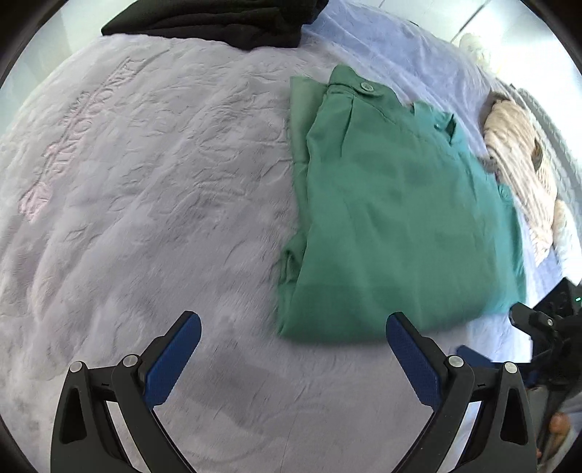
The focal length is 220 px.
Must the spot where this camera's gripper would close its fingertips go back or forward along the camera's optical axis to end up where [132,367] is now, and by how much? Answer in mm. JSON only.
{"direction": "back", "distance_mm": 74}

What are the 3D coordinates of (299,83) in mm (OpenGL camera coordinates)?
(11, 195, -219)

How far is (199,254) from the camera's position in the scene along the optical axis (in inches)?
6.76

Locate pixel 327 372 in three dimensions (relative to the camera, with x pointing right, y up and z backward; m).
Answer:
(0.034, -0.116, -0.180)

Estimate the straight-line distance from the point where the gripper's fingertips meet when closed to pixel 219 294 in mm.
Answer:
70

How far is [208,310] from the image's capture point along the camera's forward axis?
166 millimetres

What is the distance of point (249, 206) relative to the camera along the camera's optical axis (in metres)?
0.192

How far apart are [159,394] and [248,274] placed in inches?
4.98

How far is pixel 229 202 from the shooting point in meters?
0.189

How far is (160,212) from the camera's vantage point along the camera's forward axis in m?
0.169

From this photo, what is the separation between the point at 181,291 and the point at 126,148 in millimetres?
155

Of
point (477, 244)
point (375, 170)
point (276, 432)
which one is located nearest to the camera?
point (276, 432)

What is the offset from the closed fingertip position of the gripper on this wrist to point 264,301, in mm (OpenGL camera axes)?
(-21, -11, -49)

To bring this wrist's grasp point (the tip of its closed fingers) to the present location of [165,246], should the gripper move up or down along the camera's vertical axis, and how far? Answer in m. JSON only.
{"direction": "up", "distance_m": 0.034}

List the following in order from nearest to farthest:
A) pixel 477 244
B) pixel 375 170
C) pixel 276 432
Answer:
pixel 276 432 < pixel 375 170 < pixel 477 244

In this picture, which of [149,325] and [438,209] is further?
[438,209]

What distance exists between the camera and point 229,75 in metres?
0.212

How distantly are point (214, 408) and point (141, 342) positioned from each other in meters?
0.081

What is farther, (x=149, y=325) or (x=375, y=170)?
(x=375, y=170)

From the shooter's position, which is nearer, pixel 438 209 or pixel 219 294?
pixel 219 294

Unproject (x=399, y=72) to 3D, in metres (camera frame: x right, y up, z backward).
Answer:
(0.250, 0.394, -0.351)

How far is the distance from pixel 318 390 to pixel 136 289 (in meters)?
0.182

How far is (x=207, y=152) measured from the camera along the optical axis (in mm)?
192

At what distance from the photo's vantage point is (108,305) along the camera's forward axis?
0.141 m

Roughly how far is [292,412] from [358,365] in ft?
0.255

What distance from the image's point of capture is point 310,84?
0.221 meters

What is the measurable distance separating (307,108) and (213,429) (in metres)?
0.324
